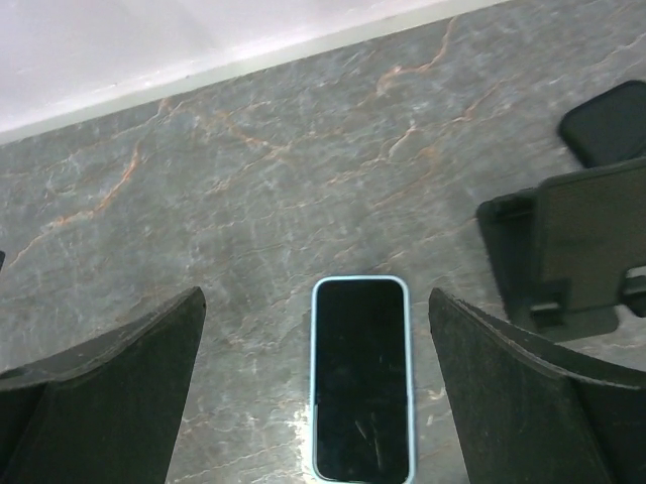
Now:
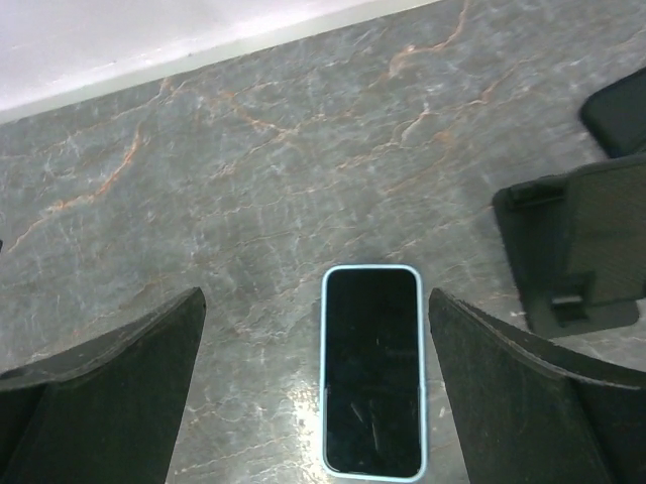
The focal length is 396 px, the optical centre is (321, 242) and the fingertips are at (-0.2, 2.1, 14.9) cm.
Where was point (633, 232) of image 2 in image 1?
[603, 240]
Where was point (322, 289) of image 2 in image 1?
[312, 300]
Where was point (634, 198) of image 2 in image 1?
[602, 207]
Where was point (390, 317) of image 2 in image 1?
[377, 327]
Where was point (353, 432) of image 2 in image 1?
[342, 440]
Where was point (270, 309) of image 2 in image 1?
[262, 320]
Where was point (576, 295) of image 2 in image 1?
[553, 302]
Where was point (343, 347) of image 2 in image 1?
[332, 356]
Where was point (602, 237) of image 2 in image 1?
[574, 245]
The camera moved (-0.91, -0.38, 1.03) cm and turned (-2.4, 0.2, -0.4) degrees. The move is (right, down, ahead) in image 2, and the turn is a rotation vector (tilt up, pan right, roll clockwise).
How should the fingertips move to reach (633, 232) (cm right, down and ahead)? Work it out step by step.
In image 1: (603, 240)
Lens distortion: small
Corrected for the turn = (603, 240) rotated by (2.4, -0.2, 0.4) degrees = (601, 225)
Parallax in x = 601 - 633 = -32 px
Pixels from centre = 601 - 321 = 280 px
Depth = (focal length · move right - pixels from centre · move ahead) / parallax = (396 · (-0.91) - 280 · 1.03) / (-32) = (-360.36 - 288.4) / (-32) = -648.76 / (-32) = 20.3 cm
Right of the camera ≈ 16.3 cm
Down from the camera ≈ -0.5 cm
From the fingertips = (right, down, depth) - fingertips = (16.3, -0.5, 20.3) - (-0.2, 2.1, 14.9) = (16.5, -2.6, 5.4) cm
Between the fingers? no
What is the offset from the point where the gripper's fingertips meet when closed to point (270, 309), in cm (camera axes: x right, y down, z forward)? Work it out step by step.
In image 1: (262, 320)
Lens distortion: small
Corrected for the turn = (262, 320) rotated by (2.4, -0.2, 0.4) degrees = (261, 303)
Parallax in x = 261 - 270 = -9 px, too small to triangulate
Depth ≈ 32.5 cm
Right of the camera = (x - centre x) · depth / focal length = (270 - 321) · 32.5 / 396 = -4.2 cm
Down from the camera = (y - centre y) · depth / focal length = (309 - 242) · 32.5 / 396 = 5.5 cm
From the fingertips = (right, down, depth) - fingertips = (-4.2, 5.5, 32.5) - (-0.2, 2.1, 14.9) = (-4.0, 3.4, 17.6) cm
Between the fingers? no
